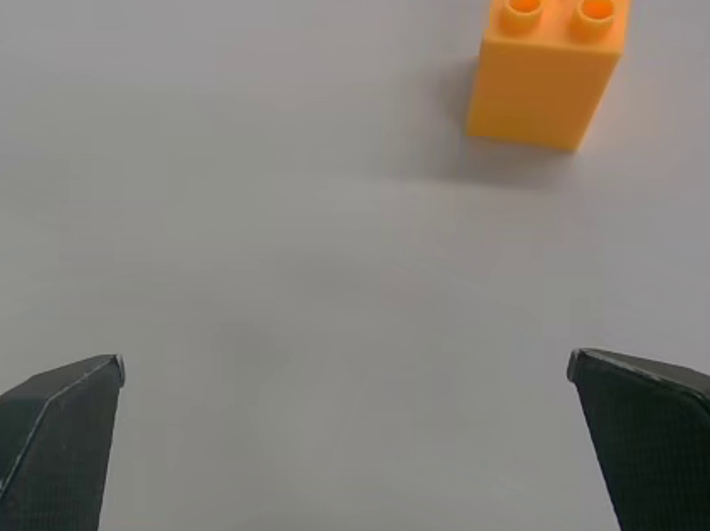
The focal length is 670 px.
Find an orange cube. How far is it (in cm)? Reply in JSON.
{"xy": [552, 41], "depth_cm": 15.0}
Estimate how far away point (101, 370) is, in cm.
9.2
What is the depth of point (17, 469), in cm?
6.4
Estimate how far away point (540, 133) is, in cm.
17.2
